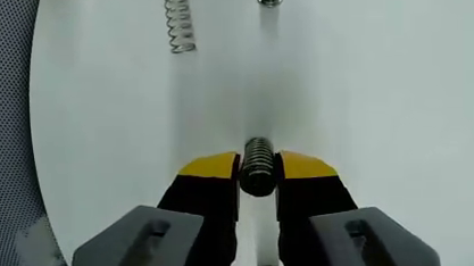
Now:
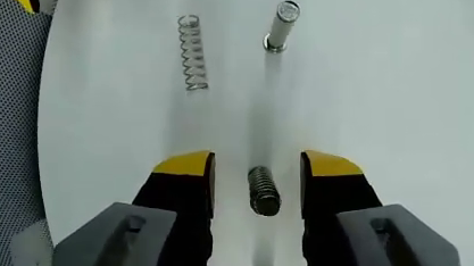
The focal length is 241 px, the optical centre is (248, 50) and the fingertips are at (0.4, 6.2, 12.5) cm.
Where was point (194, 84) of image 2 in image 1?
[179, 45]
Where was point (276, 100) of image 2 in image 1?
[274, 61]
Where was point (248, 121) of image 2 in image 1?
[242, 85]
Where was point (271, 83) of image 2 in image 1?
[267, 42]
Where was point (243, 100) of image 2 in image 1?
[236, 62]
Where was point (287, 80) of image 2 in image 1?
[285, 37]
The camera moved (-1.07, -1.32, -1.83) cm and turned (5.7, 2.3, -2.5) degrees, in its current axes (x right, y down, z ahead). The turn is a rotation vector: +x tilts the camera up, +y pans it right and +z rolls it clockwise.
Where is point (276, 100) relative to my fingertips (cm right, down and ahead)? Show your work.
In image 1: (274, 61)
Lens distortion: too large to triangulate
Depth by eye ≈ 16.5 cm
Right of the camera = (x - centre x) × depth / focal length = (276 - 248) × 16.5 / 241 = 1.9 cm
Down from the camera = (y - centre y) × depth / focal length = (100 - 50) × 16.5 / 241 = 3.4 cm
From the fingertips = (right, down, depth) - fingertips = (1.9, 3.4, 16.5) - (0.4, 6.2, 12.5) = (1.5, -2.8, 4.0) cm
If I closed now, would that point be between the fingertips? no
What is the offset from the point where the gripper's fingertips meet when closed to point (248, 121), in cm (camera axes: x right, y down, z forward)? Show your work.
In image 1: (242, 85)
Lens distortion: small
Without the rotation = (242, 85) rotated by (-5.7, -2.3, 2.5) degrees = (230, 109)
Shift in x = 230 - 248 = -18 px
Pixels from centre = 230 - 248 = -18 px
Depth = (focal length × move right - pixels from centre × move ahead) / shift = (241 × (-1.07) - (-18) × (-1.83)) / (-18) = (-257.87 - 32.94) / (-18) = -290.81 / (-18) = 16.2 cm
Right of the camera = (x - centre x) × depth / focal length = (248 - 248) × 16.2 / 241 = 0.0 cm
Down from the camera = (y - centre y) × depth / focal length = (121 - 50) × 16.2 / 241 = 4.8 cm
From the fingertips = (right, down, depth) - fingertips = (0.0, 4.8, 16.2) - (0.4, 6.2, 12.5) = (-0.4, -1.4, 3.7) cm
If I closed now, would that point be between the fingertips? no
